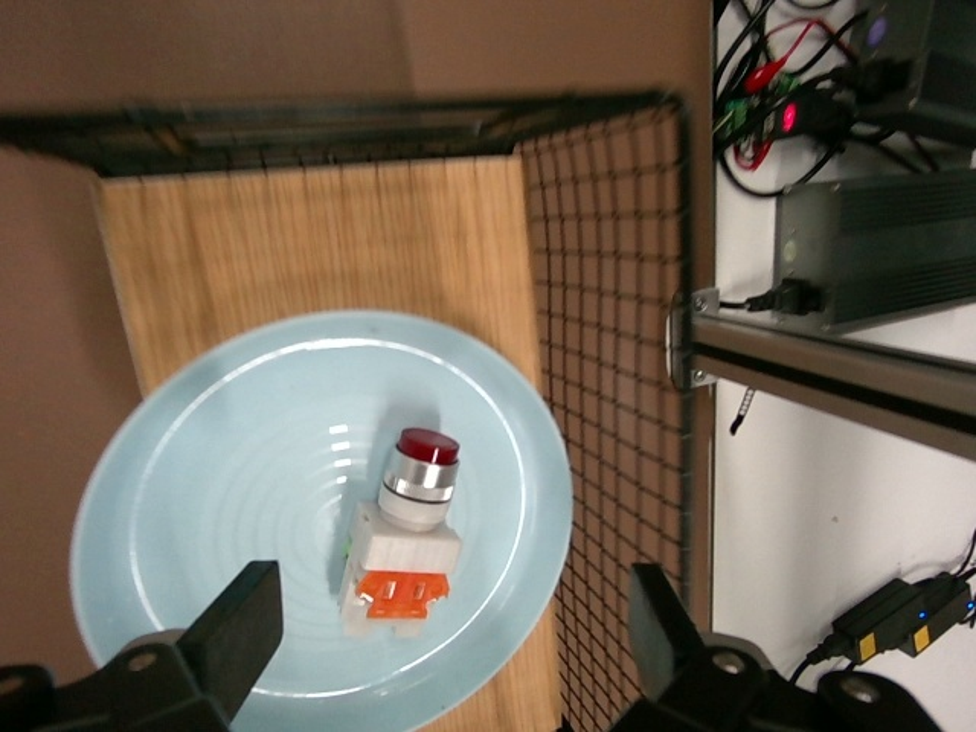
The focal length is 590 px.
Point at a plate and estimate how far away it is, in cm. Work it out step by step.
Pixel: (246, 464)
Endpoints: (77, 521), (569, 521)
Size in pixels = 569 - 77 = 492 px
True size ≈ 18.1 cm
Distance from the camera = focal length × true size / size in pixels = 590 × 18.1 / 492 = 21.7 cm
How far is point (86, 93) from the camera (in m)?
0.305
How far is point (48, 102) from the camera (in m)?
0.301
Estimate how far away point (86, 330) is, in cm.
32.9
